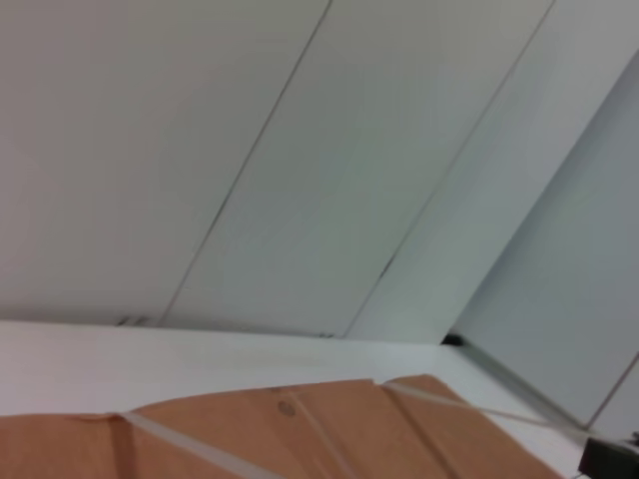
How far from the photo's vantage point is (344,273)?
3.288ft

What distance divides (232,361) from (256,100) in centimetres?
34.8

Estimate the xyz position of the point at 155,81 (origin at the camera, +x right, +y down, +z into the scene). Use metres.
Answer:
(-0.162, -0.165, 0.628)

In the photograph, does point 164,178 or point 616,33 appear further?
point 616,33

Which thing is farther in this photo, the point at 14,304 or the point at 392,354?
the point at 392,354

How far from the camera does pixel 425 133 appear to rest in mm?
930

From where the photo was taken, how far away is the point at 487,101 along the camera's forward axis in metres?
0.98

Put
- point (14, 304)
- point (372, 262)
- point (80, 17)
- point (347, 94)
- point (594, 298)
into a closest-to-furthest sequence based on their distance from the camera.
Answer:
point (80, 17) → point (14, 304) → point (347, 94) → point (372, 262) → point (594, 298)

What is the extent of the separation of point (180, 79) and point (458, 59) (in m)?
0.44

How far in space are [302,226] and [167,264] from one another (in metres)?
0.21

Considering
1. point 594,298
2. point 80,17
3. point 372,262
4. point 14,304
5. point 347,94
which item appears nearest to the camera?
point 80,17

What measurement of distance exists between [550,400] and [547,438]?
0.581ft

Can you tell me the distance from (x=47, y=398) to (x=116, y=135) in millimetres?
269

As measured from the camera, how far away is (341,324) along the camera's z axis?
1078 mm

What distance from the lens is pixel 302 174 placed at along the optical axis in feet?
2.69

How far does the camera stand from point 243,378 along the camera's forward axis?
791 mm

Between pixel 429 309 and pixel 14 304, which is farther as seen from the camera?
pixel 429 309

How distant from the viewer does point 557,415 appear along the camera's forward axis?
1273mm

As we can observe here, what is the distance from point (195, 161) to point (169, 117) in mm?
67

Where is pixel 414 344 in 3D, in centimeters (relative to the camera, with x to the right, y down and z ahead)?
(21.4, 21.6, 128.0)

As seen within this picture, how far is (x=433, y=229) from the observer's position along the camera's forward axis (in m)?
1.09

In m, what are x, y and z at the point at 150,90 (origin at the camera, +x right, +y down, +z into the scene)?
(-0.167, -0.157, 0.630)

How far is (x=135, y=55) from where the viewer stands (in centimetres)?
60.1
